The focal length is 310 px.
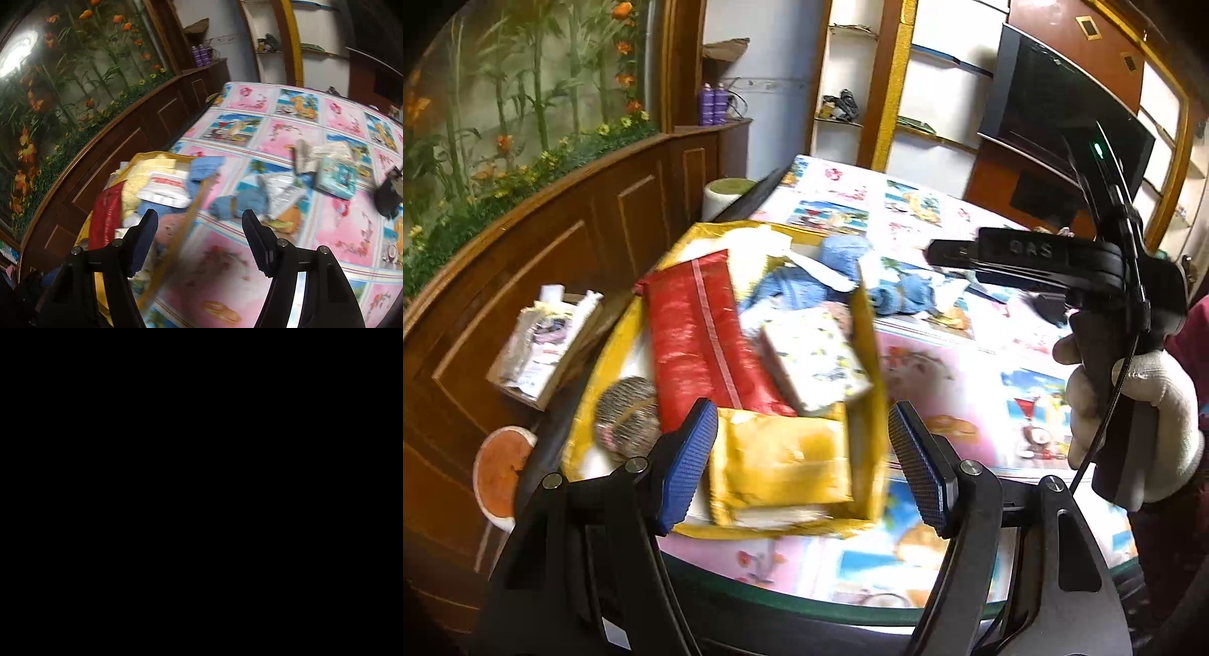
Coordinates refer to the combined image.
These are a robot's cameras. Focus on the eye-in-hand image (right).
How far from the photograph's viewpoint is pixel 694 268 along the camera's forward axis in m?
0.225

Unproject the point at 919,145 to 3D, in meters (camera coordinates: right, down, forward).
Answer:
(0.625, -0.987, 1.361)

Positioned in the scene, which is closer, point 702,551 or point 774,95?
point 702,551

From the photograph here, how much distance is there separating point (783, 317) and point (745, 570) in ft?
0.556

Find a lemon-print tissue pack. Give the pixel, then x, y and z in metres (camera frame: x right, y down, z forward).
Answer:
[813, 353], at (0.008, 0.015, 0.202)

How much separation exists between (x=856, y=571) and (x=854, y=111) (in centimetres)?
167.0

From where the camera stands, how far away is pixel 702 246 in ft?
1.108

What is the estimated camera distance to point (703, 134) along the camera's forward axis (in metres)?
1.152

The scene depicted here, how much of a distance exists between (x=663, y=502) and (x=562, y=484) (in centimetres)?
3.3

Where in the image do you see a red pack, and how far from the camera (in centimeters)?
(701, 333), 19.5 centimeters

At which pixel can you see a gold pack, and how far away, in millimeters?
[779, 465], 148 millimeters

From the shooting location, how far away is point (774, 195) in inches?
20.39

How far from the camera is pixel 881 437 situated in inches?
6.69

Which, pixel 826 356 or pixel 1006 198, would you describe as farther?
pixel 1006 198

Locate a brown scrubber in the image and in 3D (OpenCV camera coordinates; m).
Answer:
(624, 419), at (-0.103, 0.052, 0.155)

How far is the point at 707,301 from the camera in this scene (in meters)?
0.210

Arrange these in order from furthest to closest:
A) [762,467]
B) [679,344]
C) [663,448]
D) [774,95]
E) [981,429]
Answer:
1. [774,95]
2. [981,429]
3. [679,344]
4. [762,467]
5. [663,448]

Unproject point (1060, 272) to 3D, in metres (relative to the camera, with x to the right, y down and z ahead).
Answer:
(0.108, -0.024, 0.095)

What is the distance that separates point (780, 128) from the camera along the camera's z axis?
1.475 meters

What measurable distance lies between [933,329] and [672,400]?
265 millimetres

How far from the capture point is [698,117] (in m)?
1.171

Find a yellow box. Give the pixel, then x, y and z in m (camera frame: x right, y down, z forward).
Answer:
(865, 333), at (0.050, 0.003, 0.242)
